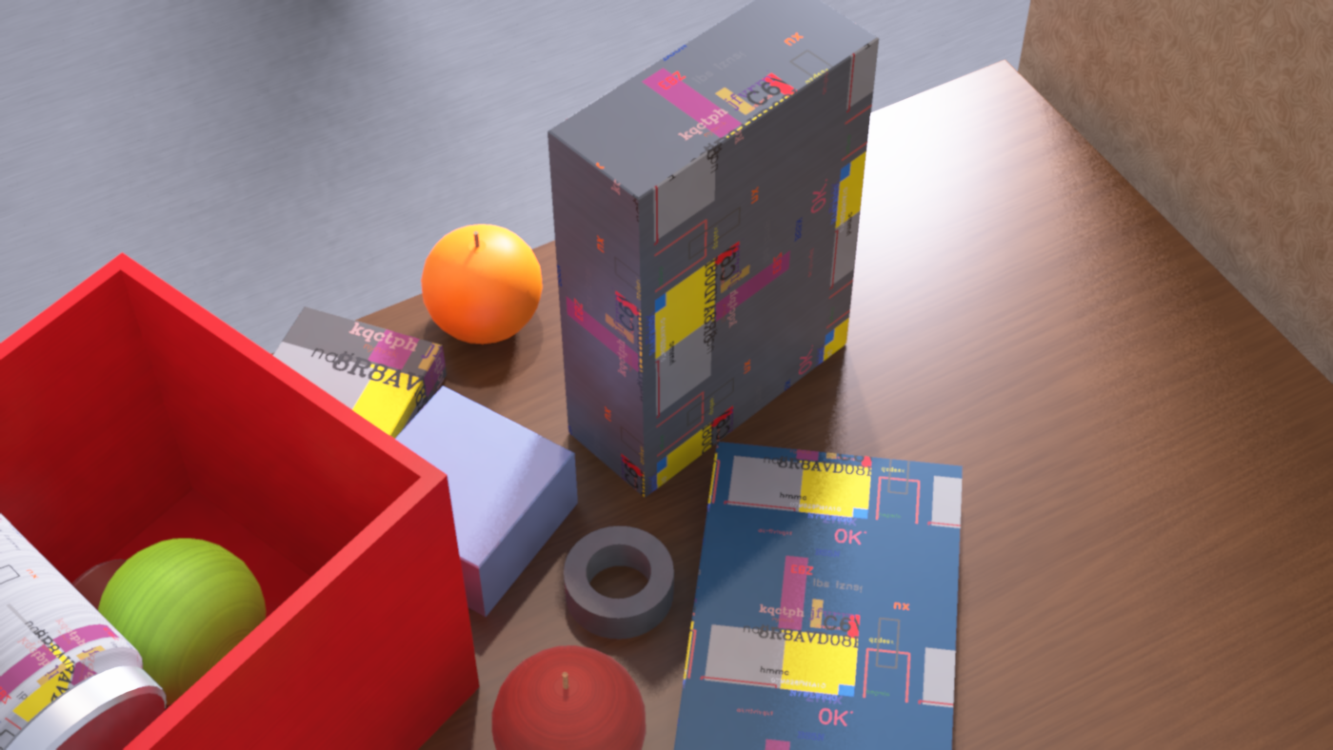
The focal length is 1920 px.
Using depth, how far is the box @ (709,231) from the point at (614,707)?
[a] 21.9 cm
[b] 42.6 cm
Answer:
a
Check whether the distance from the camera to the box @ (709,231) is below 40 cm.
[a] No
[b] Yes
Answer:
a
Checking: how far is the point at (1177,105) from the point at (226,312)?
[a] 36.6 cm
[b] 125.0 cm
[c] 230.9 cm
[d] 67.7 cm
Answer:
b
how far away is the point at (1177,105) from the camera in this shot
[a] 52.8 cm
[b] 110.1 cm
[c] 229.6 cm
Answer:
b
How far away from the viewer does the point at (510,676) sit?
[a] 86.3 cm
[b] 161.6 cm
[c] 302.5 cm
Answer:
a
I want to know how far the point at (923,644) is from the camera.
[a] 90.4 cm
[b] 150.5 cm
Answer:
a
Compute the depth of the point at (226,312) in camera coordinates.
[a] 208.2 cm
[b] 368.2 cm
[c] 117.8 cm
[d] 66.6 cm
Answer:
a
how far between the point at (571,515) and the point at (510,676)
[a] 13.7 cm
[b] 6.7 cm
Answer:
a
